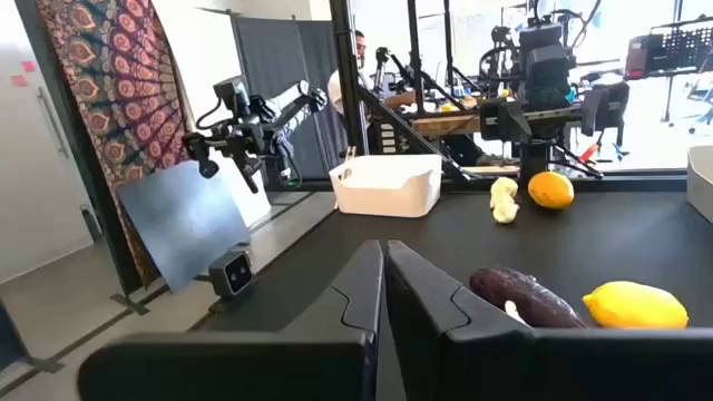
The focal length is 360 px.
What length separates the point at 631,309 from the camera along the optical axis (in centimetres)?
29.0

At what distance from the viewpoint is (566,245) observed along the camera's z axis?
1.522 feet

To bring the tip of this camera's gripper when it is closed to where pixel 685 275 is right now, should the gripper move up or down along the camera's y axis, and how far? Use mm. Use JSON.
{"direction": "down", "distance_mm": 58}

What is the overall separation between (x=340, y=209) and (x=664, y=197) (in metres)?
0.529

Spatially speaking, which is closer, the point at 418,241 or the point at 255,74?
the point at 418,241

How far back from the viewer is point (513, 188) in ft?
1.975

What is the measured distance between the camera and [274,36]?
8.467 feet

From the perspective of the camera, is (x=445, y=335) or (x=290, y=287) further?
(x=290, y=287)

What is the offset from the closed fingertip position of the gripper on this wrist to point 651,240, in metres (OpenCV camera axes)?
(0.355, 0.029, 0.335)

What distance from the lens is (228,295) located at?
450 millimetres

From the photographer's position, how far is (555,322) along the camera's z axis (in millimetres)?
282

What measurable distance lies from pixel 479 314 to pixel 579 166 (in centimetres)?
72.6

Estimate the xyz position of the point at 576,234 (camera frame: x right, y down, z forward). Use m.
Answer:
(0.298, 0.045, 0.488)

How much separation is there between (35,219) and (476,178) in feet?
9.173

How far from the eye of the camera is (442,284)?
0.077 m

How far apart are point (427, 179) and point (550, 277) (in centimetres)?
25.6

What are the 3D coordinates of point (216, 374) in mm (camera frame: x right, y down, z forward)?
(-13, 17, 35)

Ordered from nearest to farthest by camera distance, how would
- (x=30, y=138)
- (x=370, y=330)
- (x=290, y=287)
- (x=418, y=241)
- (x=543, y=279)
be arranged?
(x=370, y=330) → (x=543, y=279) → (x=290, y=287) → (x=418, y=241) → (x=30, y=138)

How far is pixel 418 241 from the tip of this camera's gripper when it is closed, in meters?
0.444

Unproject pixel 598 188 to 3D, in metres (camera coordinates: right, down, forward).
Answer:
(0.422, -0.022, 0.626)

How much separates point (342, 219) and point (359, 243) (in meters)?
0.115

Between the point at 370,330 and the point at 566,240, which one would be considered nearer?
the point at 370,330

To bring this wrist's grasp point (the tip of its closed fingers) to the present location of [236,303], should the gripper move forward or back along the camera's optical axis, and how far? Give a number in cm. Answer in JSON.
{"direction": "forward", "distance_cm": 34.3}

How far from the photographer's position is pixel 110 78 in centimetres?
161.6

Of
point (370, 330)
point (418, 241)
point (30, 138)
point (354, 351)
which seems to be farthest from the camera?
point (30, 138)

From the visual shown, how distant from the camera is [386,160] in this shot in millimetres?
728

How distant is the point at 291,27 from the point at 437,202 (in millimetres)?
2406
